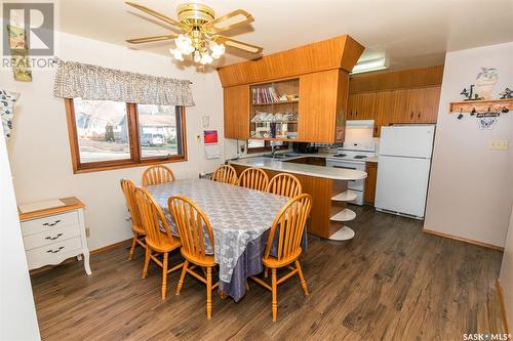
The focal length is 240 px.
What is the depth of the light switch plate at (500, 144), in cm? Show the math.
Edges: (489, 145), (509, 145)
True size ≈ 23.0 cm
Size in the image = 509 - 489 = 20 px
Distance = focal length · true size / size in the image = 240 · 23.0 / 20 = 276.0 cm
